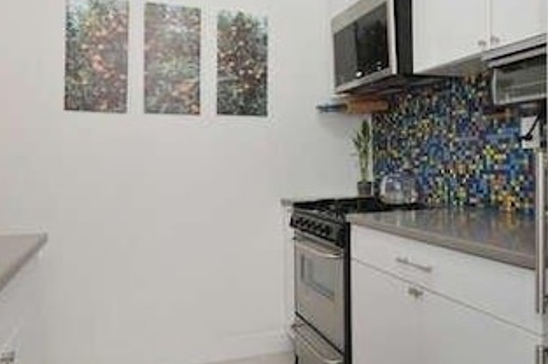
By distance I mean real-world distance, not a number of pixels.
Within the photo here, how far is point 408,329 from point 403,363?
134 mm

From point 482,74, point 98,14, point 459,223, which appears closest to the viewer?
point 459,223

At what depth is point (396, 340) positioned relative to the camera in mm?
1775

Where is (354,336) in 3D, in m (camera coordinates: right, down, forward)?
(0.35, 0.67, 2.11)

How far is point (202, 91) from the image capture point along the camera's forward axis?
109 inches

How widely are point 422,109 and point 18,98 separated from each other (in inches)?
83.8

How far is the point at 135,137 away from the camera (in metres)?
2.67

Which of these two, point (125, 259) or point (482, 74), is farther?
point (125, 259)

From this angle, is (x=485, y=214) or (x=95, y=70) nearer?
(x=485, y=214)

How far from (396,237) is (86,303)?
5.74ft

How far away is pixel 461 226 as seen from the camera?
5.45ft

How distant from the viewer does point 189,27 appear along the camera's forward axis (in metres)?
2.72

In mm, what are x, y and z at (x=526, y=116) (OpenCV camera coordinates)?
(1022, -269, 1874)

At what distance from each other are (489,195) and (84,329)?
217cm

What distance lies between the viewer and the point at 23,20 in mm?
2435

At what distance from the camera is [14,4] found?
95.2 inches

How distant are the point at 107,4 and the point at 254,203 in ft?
4.60

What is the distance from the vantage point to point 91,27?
100.0 inches

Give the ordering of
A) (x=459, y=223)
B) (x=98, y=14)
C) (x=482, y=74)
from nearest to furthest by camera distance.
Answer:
(x=459, y=223) → (x=482, y=74) → (x=98, y=14)

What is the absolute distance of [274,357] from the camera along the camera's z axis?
2910 mm

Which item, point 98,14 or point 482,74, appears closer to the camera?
point 482,74

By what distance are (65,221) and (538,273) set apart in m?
2.24

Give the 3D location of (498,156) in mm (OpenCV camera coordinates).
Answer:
(979, -115, 2034)
